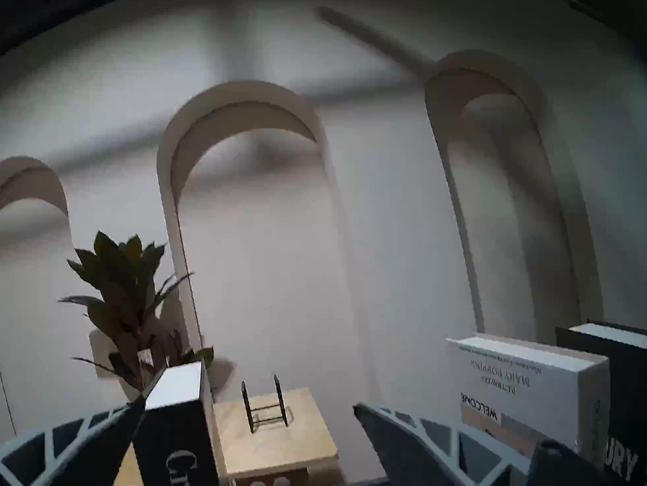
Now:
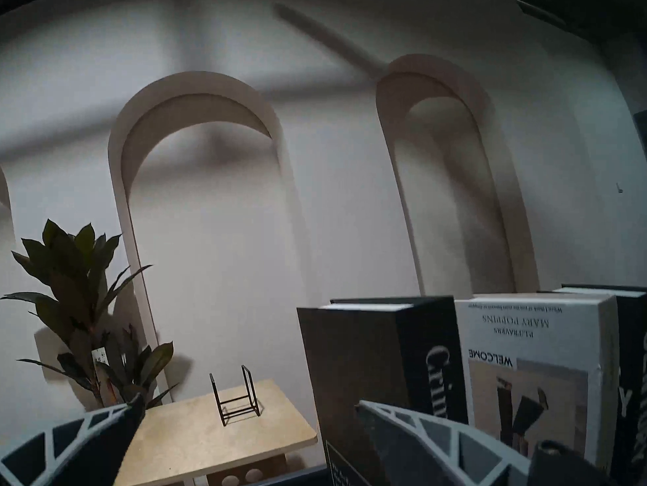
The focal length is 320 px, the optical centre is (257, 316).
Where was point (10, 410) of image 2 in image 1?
[66, 401]
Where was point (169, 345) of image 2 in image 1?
[210, 349]
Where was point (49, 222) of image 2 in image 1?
[100, 234]
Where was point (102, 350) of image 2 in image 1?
[148, 352]
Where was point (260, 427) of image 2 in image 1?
[286, 437]
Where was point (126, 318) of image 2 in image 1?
[172, 322]
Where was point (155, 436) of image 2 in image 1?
hidden
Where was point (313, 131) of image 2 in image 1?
[359, 135]
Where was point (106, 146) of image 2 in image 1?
[155, 157]
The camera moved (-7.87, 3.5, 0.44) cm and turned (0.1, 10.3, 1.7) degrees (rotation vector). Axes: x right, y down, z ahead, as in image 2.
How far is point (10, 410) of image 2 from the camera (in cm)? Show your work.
Same point in image 1: (66, 401)
Lens distortion: too large to triangulate
Estimated depth: about 148.0 cm
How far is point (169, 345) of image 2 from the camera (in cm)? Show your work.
Same point in image 1: (210, 349)
Lens distortion: small
Corrected for the turn = (210, 349) rotated by (-0.1, -10.3, -1.7) degrees = (150, 353)
Parallax in x = 150 - 169 = -19 px
Pixels from centre = 150 - 257 = -107 px
Depth = (focal length * move right - pixels from centre * move ahead) / parallax = (320 * (-7.87) - (-107) * 0.44) / (-19) = (-2518.4 - (-47.08)) / (-19) = -2471.32 / (-19) = 130.1 cm
